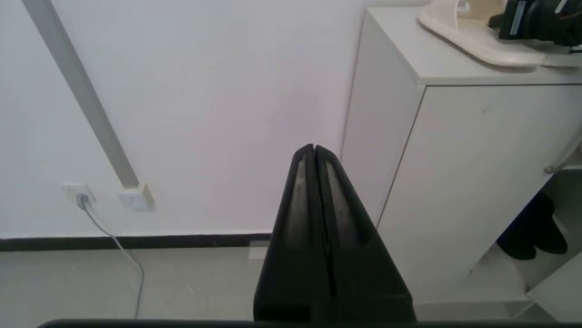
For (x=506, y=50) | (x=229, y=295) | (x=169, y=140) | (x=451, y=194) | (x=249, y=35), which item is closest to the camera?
(x=506, y=50)

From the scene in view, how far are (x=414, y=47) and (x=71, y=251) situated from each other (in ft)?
3.199

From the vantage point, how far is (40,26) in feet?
1.505

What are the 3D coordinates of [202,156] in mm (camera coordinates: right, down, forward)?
(-185, -24, 647)

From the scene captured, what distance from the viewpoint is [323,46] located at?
50.8 centimetres

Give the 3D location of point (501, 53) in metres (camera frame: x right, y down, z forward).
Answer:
(0.214, -0.114, 0.296)

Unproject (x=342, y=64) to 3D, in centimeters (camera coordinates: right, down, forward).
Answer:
(9.5, -18.1, 52.6)

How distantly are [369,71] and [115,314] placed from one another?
2.623ft

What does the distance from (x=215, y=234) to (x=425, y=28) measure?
683mm

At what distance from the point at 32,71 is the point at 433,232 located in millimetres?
720

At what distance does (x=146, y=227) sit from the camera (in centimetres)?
79.6

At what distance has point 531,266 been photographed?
64.3 centimetres

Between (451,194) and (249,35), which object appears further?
(249,35)

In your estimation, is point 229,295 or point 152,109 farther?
point 229,295

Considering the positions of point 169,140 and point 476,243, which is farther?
point 169,140

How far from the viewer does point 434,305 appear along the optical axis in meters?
0.744

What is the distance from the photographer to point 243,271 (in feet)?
2.672

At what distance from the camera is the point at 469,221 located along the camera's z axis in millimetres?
451

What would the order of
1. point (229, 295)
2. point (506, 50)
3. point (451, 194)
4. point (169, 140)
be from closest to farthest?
point (506, 50), point (451, 194), point (169, 140), point (229, 295)

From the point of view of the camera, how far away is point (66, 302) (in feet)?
2.470

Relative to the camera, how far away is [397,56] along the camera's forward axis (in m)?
0.338

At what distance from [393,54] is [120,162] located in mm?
573

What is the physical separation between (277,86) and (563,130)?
0.410 metres
